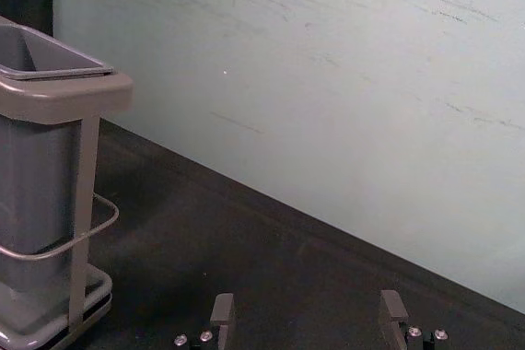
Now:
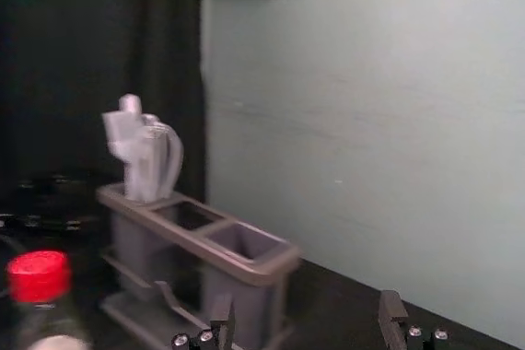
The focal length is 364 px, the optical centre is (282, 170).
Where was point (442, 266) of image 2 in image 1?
[324, 178]
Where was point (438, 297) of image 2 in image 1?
[316, 209]
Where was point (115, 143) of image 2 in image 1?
out of view
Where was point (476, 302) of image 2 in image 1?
[351, 216]
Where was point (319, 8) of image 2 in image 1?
out of view
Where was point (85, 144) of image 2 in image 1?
out of view
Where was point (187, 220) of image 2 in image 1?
out of view
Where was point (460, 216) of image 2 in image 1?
[351, 126]
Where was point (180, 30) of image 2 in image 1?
out of view
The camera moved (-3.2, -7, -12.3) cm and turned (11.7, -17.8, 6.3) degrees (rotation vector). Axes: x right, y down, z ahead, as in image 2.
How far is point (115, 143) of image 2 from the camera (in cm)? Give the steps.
In image 1: out of view, so can't triangulate
Depth by eye ~ 37.2 cm
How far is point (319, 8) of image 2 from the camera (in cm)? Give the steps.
In image 1: out of view, so can't triangulate
Depth by eye ~ 80.4 cm
